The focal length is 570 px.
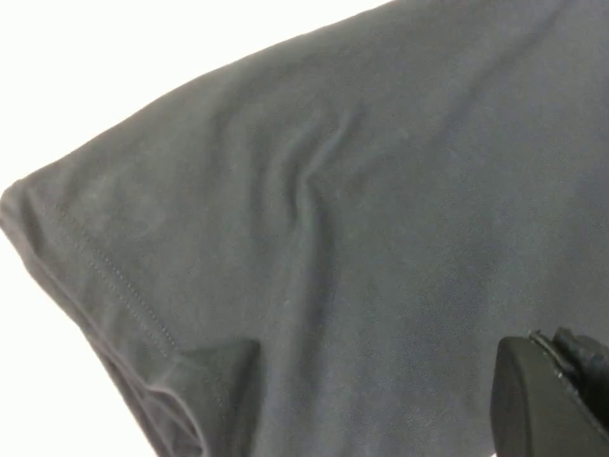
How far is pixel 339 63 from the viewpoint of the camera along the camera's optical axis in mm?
330

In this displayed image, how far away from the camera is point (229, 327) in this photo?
11.25 inches

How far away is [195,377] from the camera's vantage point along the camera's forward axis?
0.28 meters

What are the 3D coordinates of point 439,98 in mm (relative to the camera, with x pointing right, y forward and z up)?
(81, 340, 78)

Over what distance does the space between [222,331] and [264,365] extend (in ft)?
0.09

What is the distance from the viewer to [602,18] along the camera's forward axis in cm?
38.1

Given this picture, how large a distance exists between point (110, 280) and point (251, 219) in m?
0.07

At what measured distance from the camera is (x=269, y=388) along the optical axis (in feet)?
0.93

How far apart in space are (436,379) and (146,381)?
0.485 feet

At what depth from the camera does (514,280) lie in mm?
324

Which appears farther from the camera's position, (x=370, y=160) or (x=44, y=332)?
(x=370, y=160)

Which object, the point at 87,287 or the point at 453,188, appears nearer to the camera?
the point at 87,287

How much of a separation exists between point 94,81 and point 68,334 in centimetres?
12.8

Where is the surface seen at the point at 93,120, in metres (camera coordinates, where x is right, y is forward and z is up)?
(-0.106, 0.296, 0.054)

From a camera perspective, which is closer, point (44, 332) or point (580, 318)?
point (44, 332)

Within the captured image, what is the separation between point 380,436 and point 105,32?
25.3cm

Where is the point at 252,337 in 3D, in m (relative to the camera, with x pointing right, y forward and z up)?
(-0.026, 0.287, -0.055)

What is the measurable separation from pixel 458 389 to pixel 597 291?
0.11 m

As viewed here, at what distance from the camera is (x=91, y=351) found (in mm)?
272

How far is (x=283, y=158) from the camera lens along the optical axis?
1.020 ft

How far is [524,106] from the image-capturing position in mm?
351
